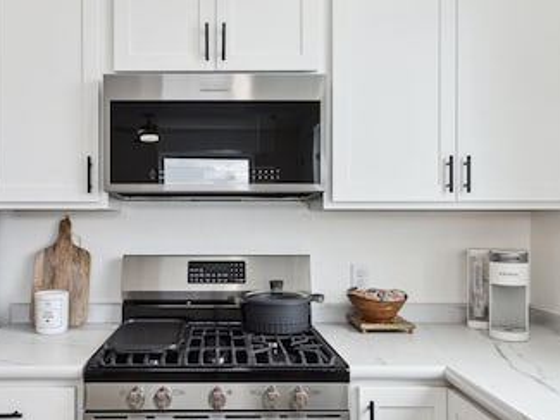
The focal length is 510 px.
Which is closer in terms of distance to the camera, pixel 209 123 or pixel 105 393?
pixel 105 393

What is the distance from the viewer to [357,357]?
1.68m

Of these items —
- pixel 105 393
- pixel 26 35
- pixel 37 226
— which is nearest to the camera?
pixel 105 393

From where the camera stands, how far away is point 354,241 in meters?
2.25

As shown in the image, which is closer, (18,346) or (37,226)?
(18,346)

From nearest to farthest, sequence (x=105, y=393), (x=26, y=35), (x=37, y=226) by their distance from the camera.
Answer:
(x=105, y=393)
(x=26, y=35)
(x=37, y=226)

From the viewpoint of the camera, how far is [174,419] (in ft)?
4.83

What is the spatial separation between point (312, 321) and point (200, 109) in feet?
3.34

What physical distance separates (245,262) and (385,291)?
0.57 meters

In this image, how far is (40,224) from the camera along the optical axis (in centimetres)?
206

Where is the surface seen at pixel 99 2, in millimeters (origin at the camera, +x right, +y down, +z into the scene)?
(-666, -759, 1796)

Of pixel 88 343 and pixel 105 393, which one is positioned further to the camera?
pixel 88 343

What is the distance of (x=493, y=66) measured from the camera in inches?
78.0

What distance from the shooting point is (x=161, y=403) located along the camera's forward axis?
1.47 m

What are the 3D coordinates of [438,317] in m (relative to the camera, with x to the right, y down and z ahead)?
(0.66, 0.46, 2.27)

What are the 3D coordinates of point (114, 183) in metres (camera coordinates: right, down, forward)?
(-0.60, -0.10, 1.76)

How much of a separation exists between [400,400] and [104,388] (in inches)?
35.2

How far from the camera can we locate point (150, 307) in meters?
2.06

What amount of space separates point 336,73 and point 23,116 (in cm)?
116

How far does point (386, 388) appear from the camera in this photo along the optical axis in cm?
159

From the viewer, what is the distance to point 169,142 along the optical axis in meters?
1.78

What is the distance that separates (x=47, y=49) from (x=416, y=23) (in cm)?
135

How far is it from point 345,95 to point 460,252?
35.2 inches
